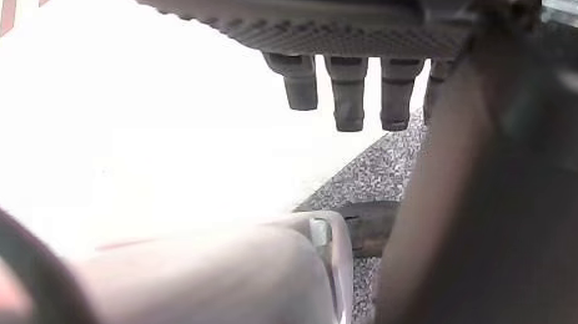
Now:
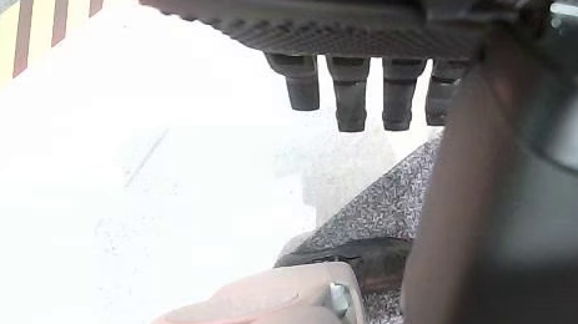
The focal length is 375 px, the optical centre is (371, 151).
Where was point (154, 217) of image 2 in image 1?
[146, 185]
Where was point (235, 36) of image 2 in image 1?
on the gripper
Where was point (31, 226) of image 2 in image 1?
[18, 196]
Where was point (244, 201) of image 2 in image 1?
[239, 168]
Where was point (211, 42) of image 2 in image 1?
hidden
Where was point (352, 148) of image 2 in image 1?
hidden
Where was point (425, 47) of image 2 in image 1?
on the gripper
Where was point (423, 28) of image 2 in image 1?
on the gripper
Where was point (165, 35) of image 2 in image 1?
out of view
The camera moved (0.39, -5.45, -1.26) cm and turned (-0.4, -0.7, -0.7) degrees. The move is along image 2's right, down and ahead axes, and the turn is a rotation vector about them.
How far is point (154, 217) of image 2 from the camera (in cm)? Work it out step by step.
Match in image 1: (146, 185)
Lens distortion: small
Without the rotation = (146, 185) rotated by (0.4, 0.7, 0.7) degrees = (152, 179)
Disparity in y = 179 - 217 = -38 px
Pixels from centre = 179 - 151 = 28 px
Depth = (focal length · move down - pixels from centre · move ahead) / disparity = (375 · (-5.45) - 28 · (-1.26)) / (-38) = (-2043.75 - (-35.28)) / (-38) = -2008.47 / (-38) = 52.9 cm
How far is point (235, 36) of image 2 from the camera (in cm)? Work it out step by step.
Match in image 1: it moves with the camera, so can't triangulate
Depth ≈ 8.0 cm
